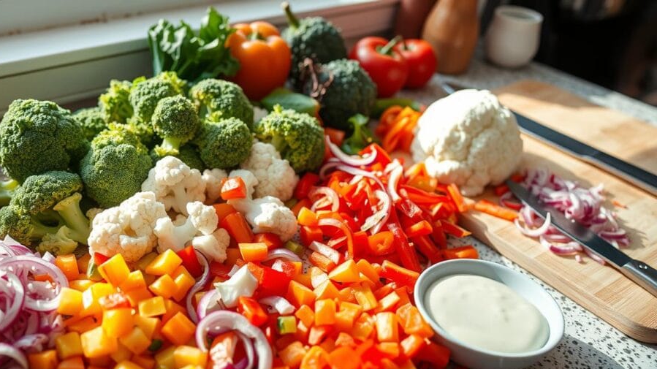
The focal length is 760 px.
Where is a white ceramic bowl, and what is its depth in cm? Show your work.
Position in the image: (514, 283)
Opposite edges: (418, 279), (555, 346)
Size in pixels = √((555 - 418)² + (346 - 279)²) = 153 px
Physical size ≈ 12.8 cm
Distance = focal length × physical size / size in pixels = 760 × 12.8 / 153 = 63.6 cm
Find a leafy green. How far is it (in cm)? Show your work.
Position in the image: (193, 48)
Opposite edges: (150, 47), (229, 50)
Size in pixels = √((229 - 150)² + (50 - 47)²) = 79 px
Physical size ≈ 8.7 cm
Distance = focal length × physical size / size in pixels = 760 × 8.7 / 79 = 83.7 cm
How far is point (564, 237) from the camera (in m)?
0.741
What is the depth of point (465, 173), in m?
0.798
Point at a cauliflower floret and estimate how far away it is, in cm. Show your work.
Position in the image: (468, 141)
Opposite edges: (416, 128), (521, 153)
Size in pixels = √((521 - 416)² + (153 - 128)²) = 108 px
Physical size ≈ 11.3 cm
Distance = focal length × physical size / size in pixels = 760 × 11.3 / 108 = 79.5 cm
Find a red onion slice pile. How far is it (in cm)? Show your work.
Position in the image: (570, 208)
Opposite edges: (506, 193), (628, 240)
Size in pixels = √((628 - 506)² + (240 - 193)²) = 131 px
Physical size ≈ 13.1 cm
Distance = focal length × physical size / size in pixels = 760 × 13.1 / 131 = 76.0 cm
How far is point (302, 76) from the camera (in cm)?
90.5
